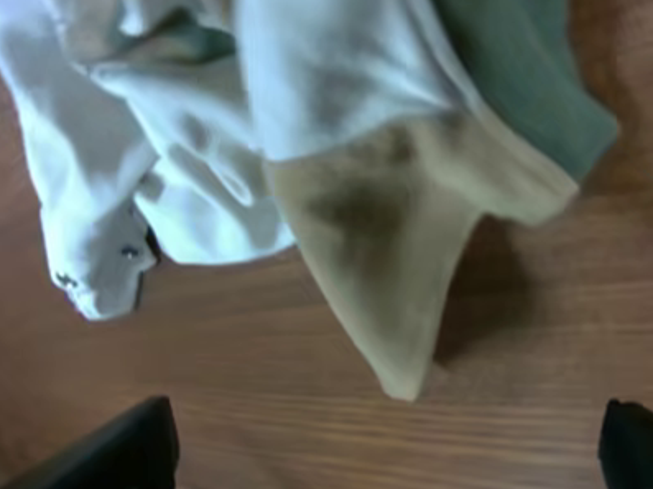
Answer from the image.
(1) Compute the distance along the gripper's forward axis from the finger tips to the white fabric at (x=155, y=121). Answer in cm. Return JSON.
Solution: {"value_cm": 7.0}
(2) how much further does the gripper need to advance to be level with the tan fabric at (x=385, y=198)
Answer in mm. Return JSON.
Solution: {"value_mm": 39}
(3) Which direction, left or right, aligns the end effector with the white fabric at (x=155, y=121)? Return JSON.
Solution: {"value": "left"}
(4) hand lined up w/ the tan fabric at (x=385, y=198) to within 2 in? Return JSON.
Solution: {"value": true}
